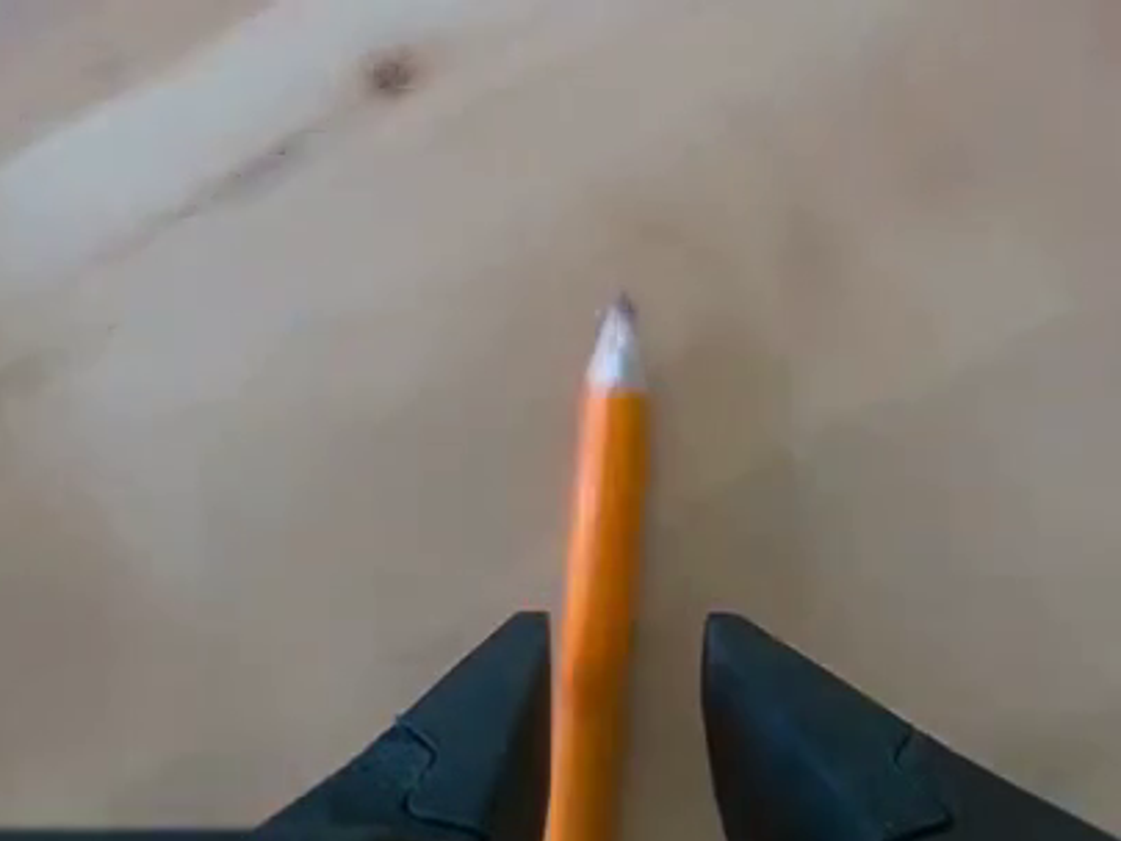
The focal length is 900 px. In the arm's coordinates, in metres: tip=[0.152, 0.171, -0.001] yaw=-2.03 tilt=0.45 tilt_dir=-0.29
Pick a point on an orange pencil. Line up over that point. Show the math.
Orange pencil: pixel (604, 527)
Where the gripper would land: (640, 657)
Error right in the picture ≈ -0.004 m
Error up in the picture ≈ 0.016 m
Picture right, in the arm's axes = (cos(yaw), sin(yaw)) = (cos(-2.03), sin(-2.03)) = (-0.443, -0.896)
Picture up, in the arm's axes = (-sin(yaw), cos(yaw)) = (0.896, -0.443)
Move = error right × picture right + error up × picture up = -0.004 × (-0.443, -0.896) + 0.016 × (0.896, -0.443) = (0.016, -0.004) m
Goal = tip + move = (0.152, 0.171) + (0.016, -0.004) = (0.168, 0.167) m
Length of the move = √(0.016² + (-0.004)²) = 0.016 m
Lined up already (within 0.02 m)? 0.016 < 0.02, so yes
